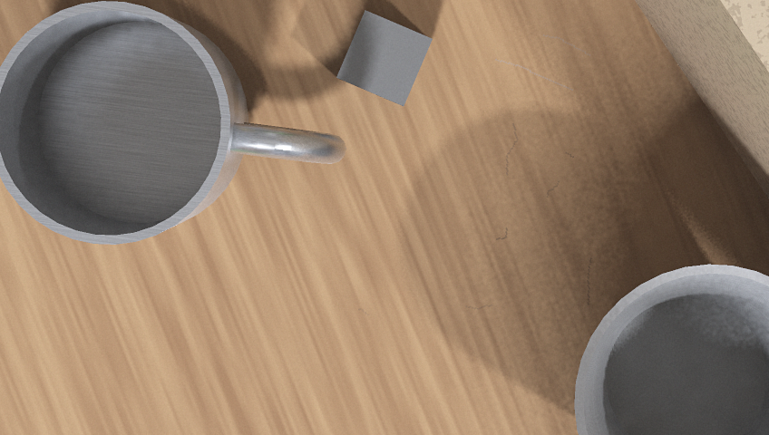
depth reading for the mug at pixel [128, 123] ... 103.0 centimeters.
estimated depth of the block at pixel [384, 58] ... 100.7 centimeters.
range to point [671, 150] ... 103.4 centimeters.
